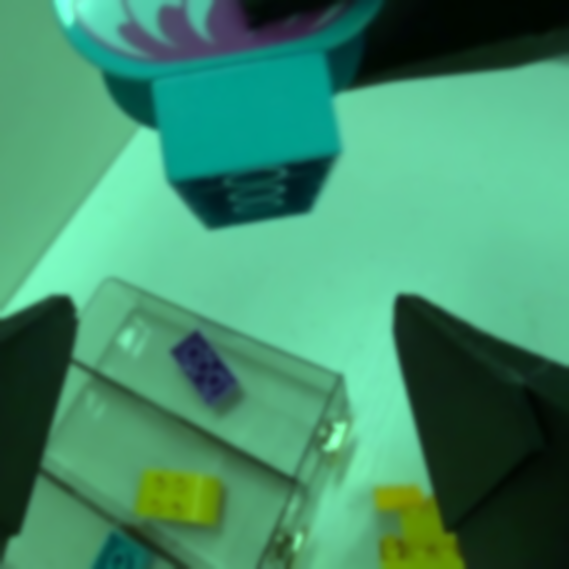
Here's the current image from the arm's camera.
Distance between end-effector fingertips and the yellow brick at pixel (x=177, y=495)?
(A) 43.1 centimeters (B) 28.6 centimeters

B

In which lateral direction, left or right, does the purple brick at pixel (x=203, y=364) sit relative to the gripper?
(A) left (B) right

A

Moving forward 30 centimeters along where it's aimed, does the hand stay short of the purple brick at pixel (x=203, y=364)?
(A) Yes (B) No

B

